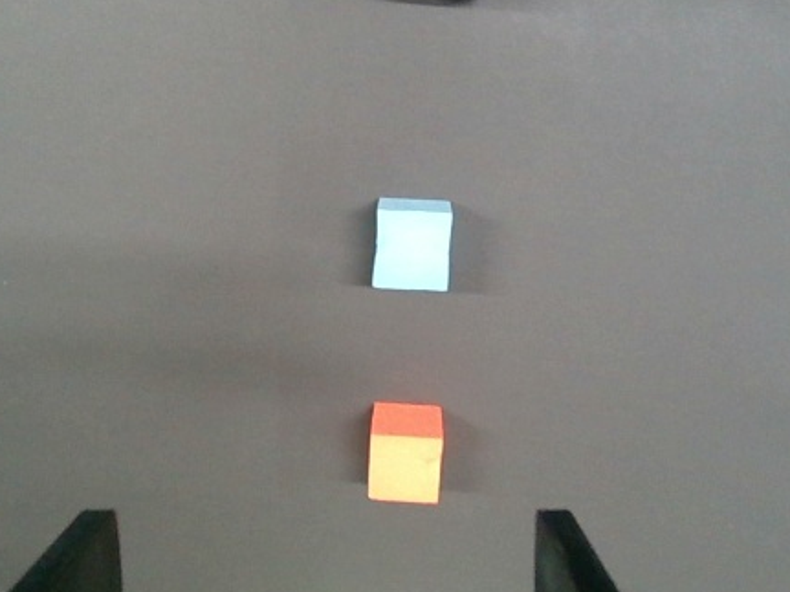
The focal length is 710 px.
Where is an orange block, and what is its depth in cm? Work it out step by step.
Location: (405, 448)
Opposite edges: (403, 500), (409, 403)
Apparent size = sqrt((409 - 403)^2 + (500 - 403)^2) = 97 px
True size: about 8.4 cm
Distance from the camera = focal length * true size / apparent size = 710 * 8.4 / 97 = 61.5 cm
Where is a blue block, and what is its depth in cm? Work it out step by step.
Location: (415, 228)
Opposite edges: (376, 242), (449, 246)
Apparent size = sqrt((449 - 376)^2 + (246 - 242)^2) = 73 px
True size: about 5.6 cm
Distance from the camera = focal length * true size / apparent size = 710 * 5.6 / 73 = 54.5 cm
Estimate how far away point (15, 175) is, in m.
0.611
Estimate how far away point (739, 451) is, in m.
0.636
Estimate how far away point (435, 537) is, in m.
0.685
